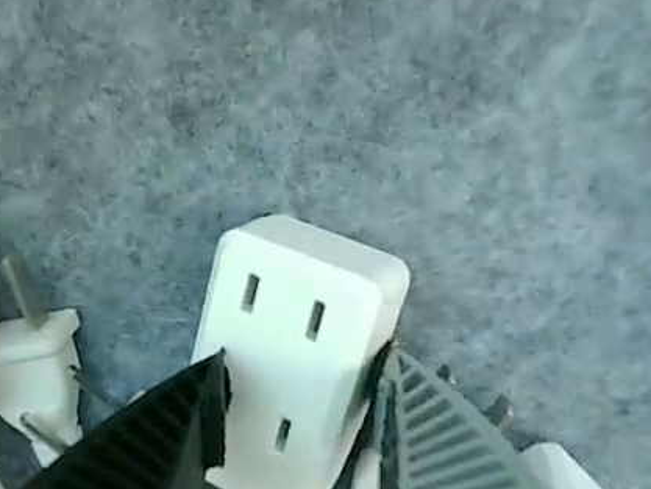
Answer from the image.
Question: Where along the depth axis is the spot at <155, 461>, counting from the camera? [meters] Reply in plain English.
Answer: The z-distance from the camera to the spot at <155, 461> is 0.102 m.

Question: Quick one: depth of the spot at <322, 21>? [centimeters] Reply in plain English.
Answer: The camera sees the spot at <322, 21> at a depth of 13.5 cm.

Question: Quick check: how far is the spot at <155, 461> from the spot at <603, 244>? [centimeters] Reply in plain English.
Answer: The spot at <603, 244> lies at a distance from the spot at <155, 461> of about 9.2 cm.

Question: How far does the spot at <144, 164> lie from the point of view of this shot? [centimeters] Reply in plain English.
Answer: Looking through the camera, the spot at <144, 164> is about 14.5 cm away.

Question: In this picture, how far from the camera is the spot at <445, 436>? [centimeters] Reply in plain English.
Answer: The range from the camera to the spot at <445, 436> is 10.3 cm.

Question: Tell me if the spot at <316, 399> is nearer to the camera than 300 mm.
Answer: Yes

